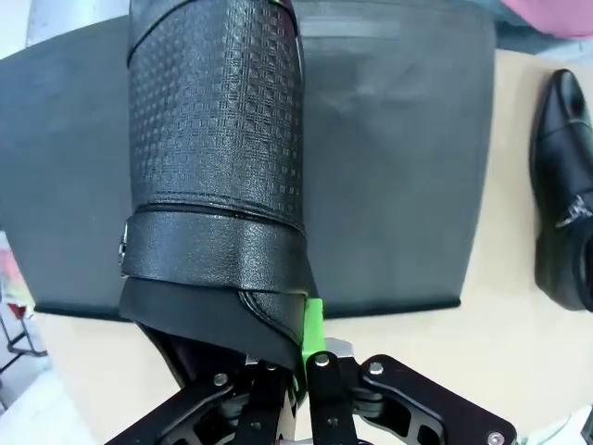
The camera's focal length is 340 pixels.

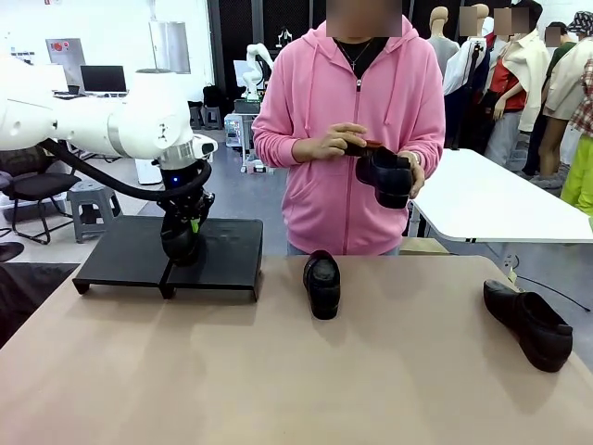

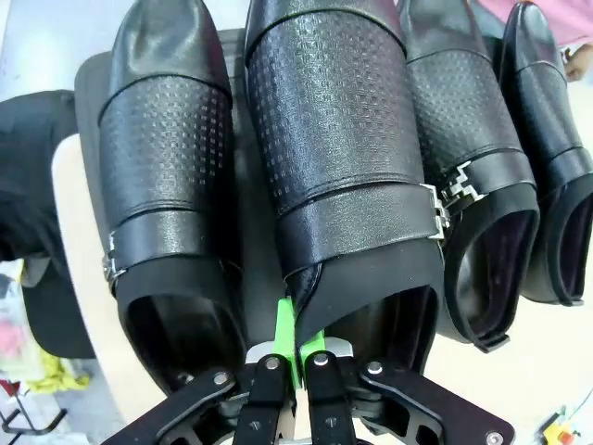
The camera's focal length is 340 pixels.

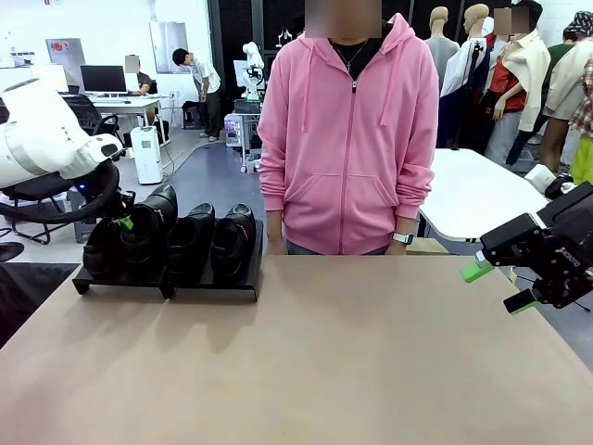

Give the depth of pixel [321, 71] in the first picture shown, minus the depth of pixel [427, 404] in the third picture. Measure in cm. 11.5 cm
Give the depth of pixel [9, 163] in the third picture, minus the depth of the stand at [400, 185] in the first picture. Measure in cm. 18.8 cm
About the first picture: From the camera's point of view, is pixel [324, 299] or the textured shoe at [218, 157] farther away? pixel [324, 299]
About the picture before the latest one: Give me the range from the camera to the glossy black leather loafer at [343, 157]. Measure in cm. 11.4 cm
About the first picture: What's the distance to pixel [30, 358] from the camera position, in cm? 139.9 cm
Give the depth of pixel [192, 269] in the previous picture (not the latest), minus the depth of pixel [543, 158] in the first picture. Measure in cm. -14.1 cm
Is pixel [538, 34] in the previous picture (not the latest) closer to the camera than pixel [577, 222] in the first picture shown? yes
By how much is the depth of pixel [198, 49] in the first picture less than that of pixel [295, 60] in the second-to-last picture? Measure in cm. 2.4 cm
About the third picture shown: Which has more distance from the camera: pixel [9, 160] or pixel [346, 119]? pixel [9, 160]
